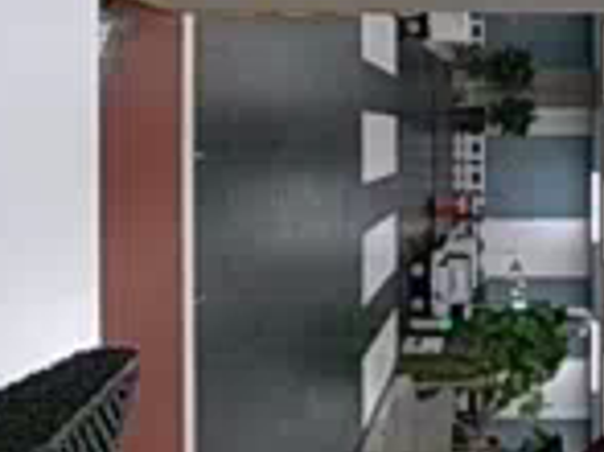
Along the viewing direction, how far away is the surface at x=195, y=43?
330 centimeters.
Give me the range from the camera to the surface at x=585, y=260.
1080 centimeters.
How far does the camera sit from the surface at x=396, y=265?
854 centimeters.
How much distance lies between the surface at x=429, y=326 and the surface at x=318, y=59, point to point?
504 centimeters.
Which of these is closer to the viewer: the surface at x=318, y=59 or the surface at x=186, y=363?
The surface at x=186, y=363.
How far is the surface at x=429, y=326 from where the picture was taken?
961 centimeters.
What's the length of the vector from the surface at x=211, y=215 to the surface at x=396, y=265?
518 centimeters.
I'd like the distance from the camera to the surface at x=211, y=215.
353 centimeters.
